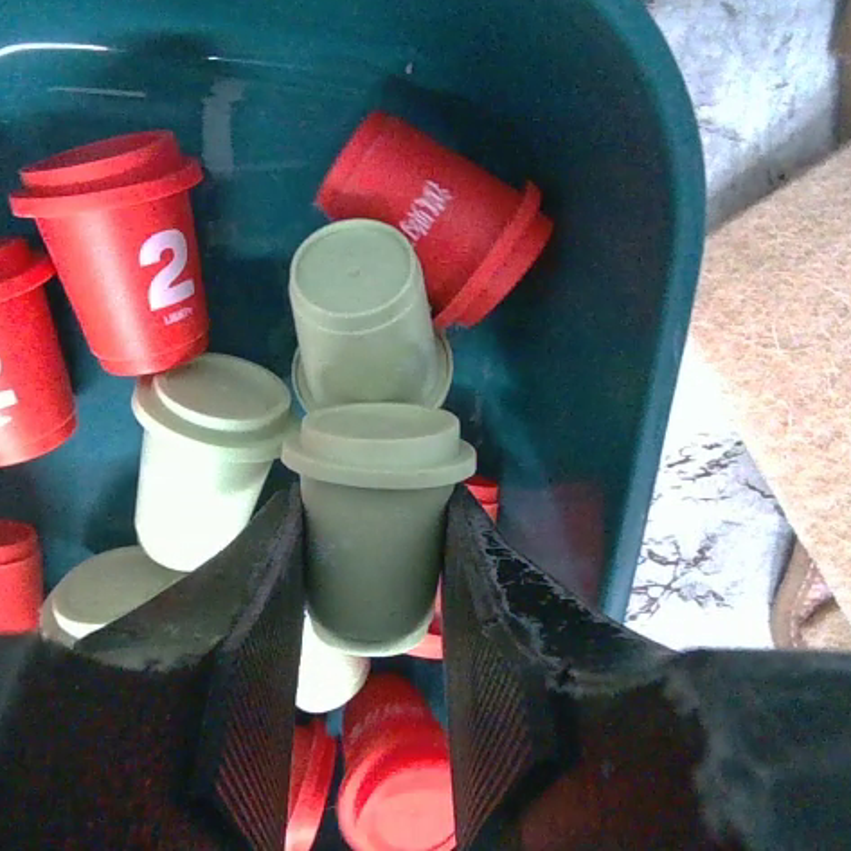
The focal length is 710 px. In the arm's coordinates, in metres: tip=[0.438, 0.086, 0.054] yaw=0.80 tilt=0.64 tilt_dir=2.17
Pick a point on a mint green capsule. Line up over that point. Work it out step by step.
Mint green capsule: pixel (371, 519)
Where the gripper would land: (358, 508)
Error right in the picture ≈ 0.001 m
Error up in the picture ≈ 0.006 m
Picture right, in the arm's axes = (cos(yaw), sin(yaw)) = (cos(0.80), sin(0.80)) = (0.697, 0.717)
Picture up, in the arm's axes = (-sin(yaw), cos(yaw)) = (-0.717, 0.697)
Move = error right * picture right + error up * picture up = 0.001 * (0.697, 0.717) + 0.006 * (-0.717, 0.697) = (-0.004, 0.005) m
New position = tip + move = (0.438, 0.086) + (-0.004, 0.005) = (0.434, 0.091) m
Length of the move = sqrt((-0.004)^2 + 0.005^2) = 0.006 m
Already lined up (within 0.02 m)? 0.006 < 0.02, so yes
